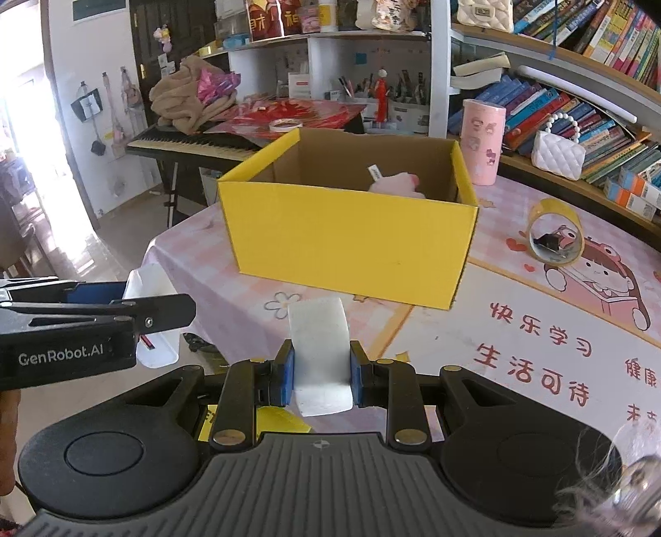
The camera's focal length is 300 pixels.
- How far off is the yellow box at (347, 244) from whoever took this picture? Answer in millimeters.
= 282
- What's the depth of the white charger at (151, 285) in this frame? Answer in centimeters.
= 16.7
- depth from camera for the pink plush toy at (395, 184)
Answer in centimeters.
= 35.5
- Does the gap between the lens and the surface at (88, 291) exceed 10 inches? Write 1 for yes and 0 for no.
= 0
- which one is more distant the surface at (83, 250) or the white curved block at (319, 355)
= surface at (83, 250)
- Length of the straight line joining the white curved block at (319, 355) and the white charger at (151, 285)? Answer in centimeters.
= 11.3
